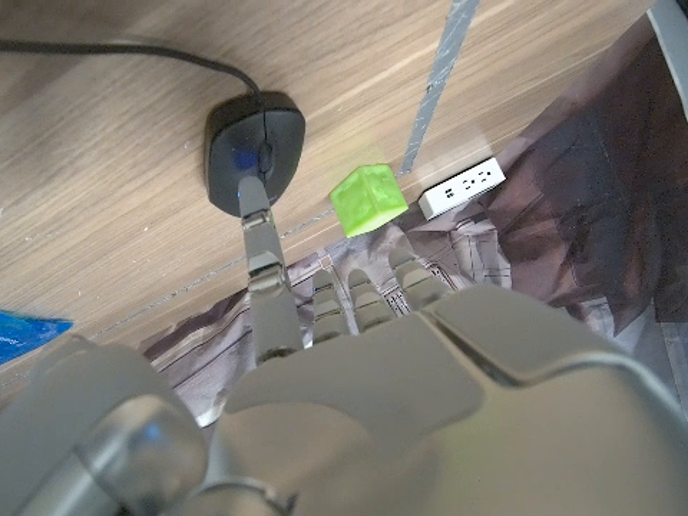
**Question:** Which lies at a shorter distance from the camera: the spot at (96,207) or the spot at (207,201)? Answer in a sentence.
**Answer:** That's the spot at (96,207).

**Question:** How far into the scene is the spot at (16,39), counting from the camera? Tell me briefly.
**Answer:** 0.085 metres.

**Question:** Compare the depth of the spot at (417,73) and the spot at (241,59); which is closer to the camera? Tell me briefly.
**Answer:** Closer: the spot at (241,59)

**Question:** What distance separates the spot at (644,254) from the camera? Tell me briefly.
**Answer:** Estimated at 0.639 metres.

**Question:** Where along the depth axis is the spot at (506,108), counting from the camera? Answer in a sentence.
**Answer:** It's roughly 0.396 metres from the lens.

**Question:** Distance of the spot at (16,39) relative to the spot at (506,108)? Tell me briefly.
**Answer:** Straight line: 0.429 metres.

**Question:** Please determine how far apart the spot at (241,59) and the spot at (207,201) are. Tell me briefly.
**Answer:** Somewhere around 0.128 metres.

